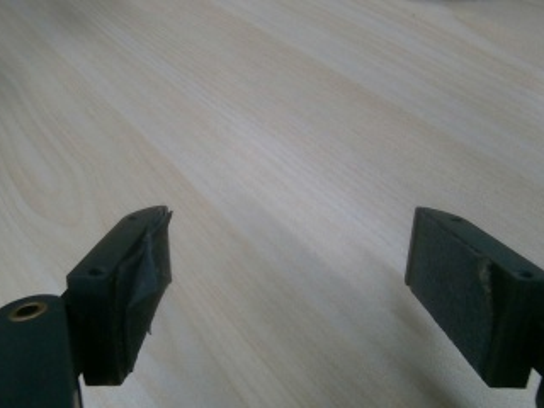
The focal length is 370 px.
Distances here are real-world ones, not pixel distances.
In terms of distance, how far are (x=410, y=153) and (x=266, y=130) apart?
6.1cm

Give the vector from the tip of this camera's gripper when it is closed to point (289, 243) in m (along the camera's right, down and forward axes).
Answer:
(0.003, 0.009, 0.029)

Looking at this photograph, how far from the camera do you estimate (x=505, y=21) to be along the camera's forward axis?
166 millimetres

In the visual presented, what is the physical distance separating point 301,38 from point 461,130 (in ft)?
0.288

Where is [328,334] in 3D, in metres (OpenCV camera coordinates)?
(0.019, 0.044, 0.126)

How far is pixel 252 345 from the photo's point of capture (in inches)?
5.06

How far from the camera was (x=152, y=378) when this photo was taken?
130mm

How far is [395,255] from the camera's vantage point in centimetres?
13.3

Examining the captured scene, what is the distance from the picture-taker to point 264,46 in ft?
0.612

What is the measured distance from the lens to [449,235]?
0.271 feet

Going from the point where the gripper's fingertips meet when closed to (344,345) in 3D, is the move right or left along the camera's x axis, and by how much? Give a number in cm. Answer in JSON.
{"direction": "right", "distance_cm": 2.0}

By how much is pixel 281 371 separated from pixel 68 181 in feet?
0.434

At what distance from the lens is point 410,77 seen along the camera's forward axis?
0.163 metres

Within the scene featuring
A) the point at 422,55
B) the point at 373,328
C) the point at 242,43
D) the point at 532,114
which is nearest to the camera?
the point at 373,328

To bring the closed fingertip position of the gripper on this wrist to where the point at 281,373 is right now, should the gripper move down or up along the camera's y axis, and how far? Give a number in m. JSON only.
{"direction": "down", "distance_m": 0.050}

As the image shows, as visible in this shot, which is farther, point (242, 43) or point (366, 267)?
point (242, 43)

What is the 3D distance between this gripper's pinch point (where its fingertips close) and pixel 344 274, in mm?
36

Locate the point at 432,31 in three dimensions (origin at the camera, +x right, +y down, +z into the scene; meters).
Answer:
(0.073, -0.079, 0.171)

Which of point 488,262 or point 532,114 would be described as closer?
point 488,262

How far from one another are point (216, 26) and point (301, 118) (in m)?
0.081

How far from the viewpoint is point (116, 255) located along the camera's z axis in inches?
2.76

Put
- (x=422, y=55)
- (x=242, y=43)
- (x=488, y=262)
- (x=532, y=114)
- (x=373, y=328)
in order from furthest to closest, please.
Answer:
(x=242, y=43) → (x=422, y=55) → (x=532, y=114) → (x=373, y=328) → (x=488, y=262)

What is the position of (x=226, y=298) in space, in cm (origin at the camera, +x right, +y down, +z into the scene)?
(-1.7, 3.5, 13.7)

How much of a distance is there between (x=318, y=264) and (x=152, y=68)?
0.139 metres

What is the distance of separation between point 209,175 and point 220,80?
0.177 feet

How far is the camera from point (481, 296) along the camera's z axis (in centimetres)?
7.3

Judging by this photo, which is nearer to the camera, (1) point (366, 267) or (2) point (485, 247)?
(2) point (485, 247)
